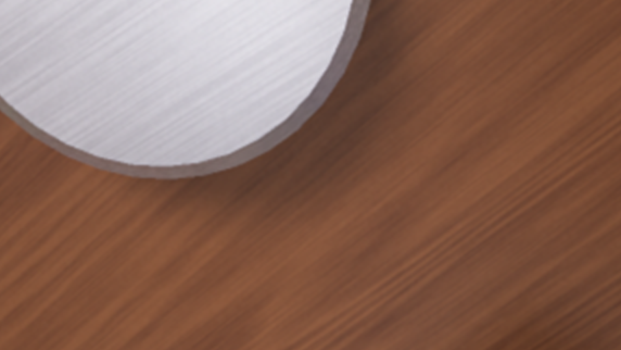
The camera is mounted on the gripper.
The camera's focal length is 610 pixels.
Which is the far one, pixel (x=202, y=212) or the can located at (x=151, y=19)?
a. pixel (x=202, y=212)
b. the can located at (x=151, y=19)
a.
Length of the straight line joining the can located at (x=151, y=19) and pixel (x=99, y=312)?
a. 9 inches
b. 4 inches
c. 2 inches
d. 6 inches
b.
Need depth of pixel (x=99, y=312) from the camera.
a. 13 inches
b. 43 inches
c. 7 inches
d. 23 inches
c.
Pixel (x=28, y=56) or pixel (x=280, y=169): which one is farther away from the camera?
a. pixel (x=28, y=56)
b. pixel (x=280, y=169)
b.
i need the depth for pixel (x=481, y=252)
a. 7 inches
b. 14 inches
a.
I need the actual distance from pixel (x=202, y=212) to pixel (x=382, y=158), not the on-screen one.
a. 2 inches
b. 3 inches
a.
